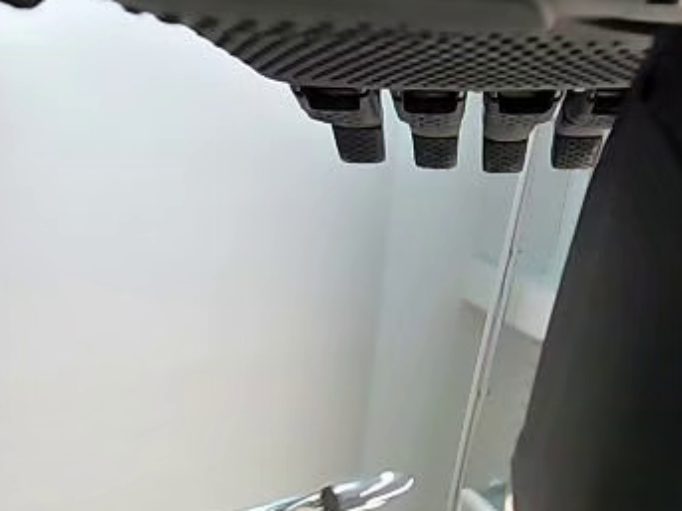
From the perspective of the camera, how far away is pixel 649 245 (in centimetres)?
4.9

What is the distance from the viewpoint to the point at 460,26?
5.8 centimetres

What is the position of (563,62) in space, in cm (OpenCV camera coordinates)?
(2.7, -2.4, 6.9)

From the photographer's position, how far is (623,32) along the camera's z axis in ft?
0.183

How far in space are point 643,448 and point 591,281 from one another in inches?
0.66

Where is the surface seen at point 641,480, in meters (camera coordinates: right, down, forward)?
(0.027, 0.021, 0.050)

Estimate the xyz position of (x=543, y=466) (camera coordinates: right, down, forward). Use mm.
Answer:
(22, 23, 61)

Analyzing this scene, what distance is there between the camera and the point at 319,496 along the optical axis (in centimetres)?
44.2

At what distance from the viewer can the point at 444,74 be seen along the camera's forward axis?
81 mm

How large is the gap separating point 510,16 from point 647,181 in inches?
0.80

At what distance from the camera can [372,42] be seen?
0.072m

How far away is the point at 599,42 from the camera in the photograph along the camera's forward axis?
0.197 feet

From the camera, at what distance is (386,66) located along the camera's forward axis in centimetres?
8.0

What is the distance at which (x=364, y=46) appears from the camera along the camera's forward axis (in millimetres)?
73
